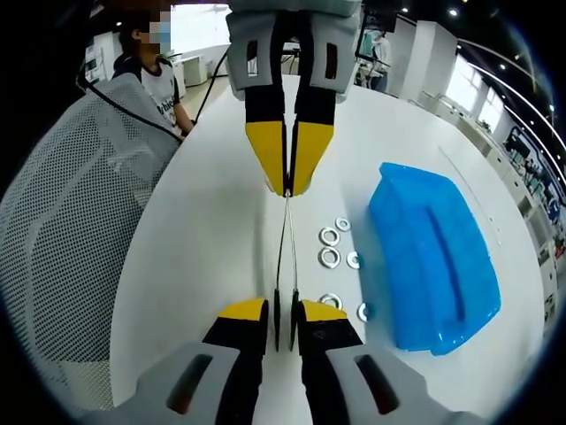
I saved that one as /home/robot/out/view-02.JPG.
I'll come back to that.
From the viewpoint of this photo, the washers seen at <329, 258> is 153 mm away.
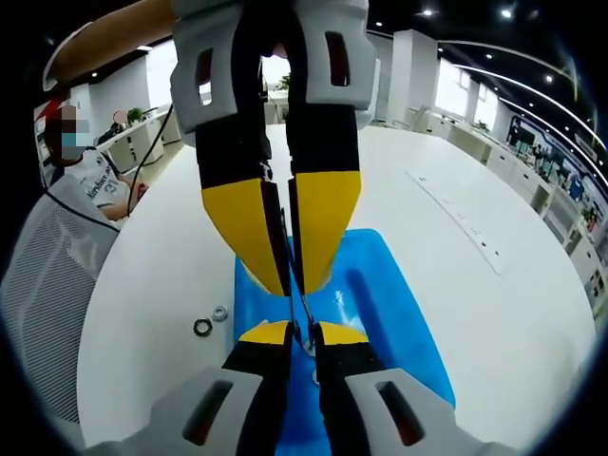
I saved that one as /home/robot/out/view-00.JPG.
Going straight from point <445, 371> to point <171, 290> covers 250 mm.
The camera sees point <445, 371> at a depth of 78 mm.
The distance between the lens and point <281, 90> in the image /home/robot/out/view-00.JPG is 2548 mm.
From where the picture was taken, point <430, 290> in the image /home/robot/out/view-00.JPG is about 183 mm away.
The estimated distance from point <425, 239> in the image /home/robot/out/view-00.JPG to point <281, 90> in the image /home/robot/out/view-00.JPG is 3241 mm.
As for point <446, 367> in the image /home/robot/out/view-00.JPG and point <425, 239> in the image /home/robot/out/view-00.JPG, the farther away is point <425, 239> in the image /home/robot/out/view-00.JPG.
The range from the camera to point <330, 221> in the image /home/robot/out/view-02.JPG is 176 mm.
